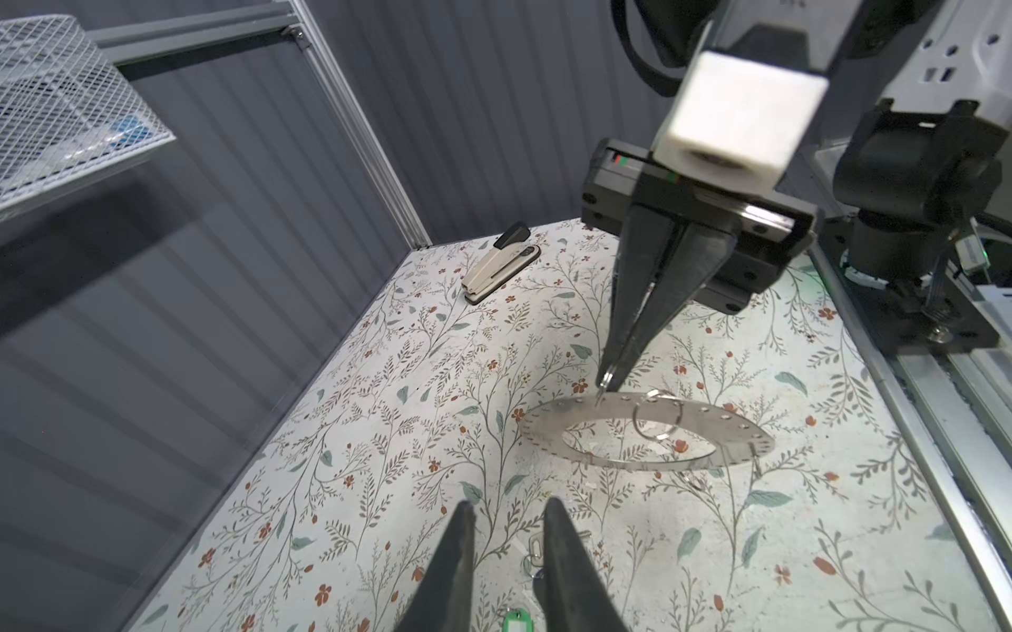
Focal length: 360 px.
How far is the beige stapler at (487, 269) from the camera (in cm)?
60.8
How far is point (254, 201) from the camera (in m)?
0.570
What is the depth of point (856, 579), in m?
0.221
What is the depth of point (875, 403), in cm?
28.4
